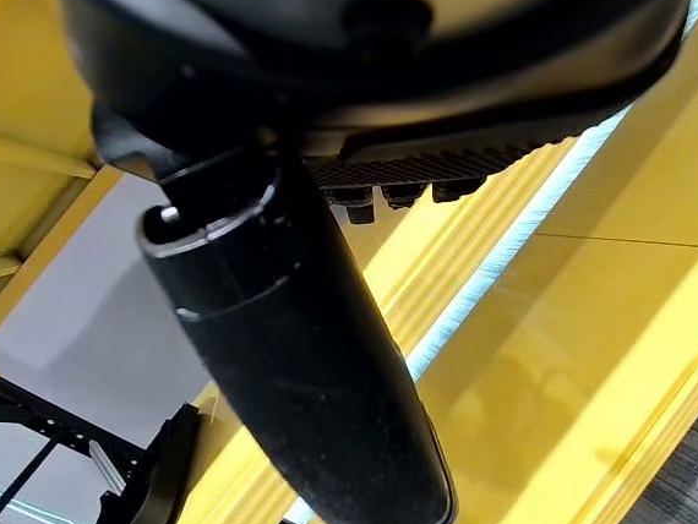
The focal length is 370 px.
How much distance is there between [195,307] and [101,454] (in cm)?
82.2

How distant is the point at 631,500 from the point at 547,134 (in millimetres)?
546

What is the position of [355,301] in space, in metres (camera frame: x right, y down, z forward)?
(0.001, 0.007, 0.063)

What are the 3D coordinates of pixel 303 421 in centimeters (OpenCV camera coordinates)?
(-0.8, 2.7, 6.2)

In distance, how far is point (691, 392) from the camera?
410 millimetres

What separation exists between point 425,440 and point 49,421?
0.850 meters

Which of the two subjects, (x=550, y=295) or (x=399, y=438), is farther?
(x=550, y=295)

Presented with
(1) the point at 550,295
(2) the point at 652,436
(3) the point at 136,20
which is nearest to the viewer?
(3) the point at 136,20

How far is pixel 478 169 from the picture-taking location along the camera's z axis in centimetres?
7.4

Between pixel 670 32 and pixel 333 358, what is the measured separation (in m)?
0.070

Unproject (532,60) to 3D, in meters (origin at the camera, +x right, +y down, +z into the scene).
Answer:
(0.024, -0.027, 0.049)

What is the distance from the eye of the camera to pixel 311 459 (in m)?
0.066

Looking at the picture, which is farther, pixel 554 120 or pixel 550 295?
pixel 550 295

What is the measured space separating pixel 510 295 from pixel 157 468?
25.65 inches

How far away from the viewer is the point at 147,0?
4.3cm

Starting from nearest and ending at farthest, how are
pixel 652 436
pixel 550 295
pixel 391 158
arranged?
pixel 391 158 → pixel 652 436 → pixel 550 295

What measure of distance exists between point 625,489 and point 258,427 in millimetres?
534

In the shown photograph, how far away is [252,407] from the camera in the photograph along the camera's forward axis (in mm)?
62

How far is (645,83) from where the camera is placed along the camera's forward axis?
0.193 ft

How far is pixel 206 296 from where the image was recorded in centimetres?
5.5

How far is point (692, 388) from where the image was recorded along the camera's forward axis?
410 millimetres

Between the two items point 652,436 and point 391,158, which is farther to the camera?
point 652,436

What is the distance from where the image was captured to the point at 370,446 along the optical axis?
0.214 feet
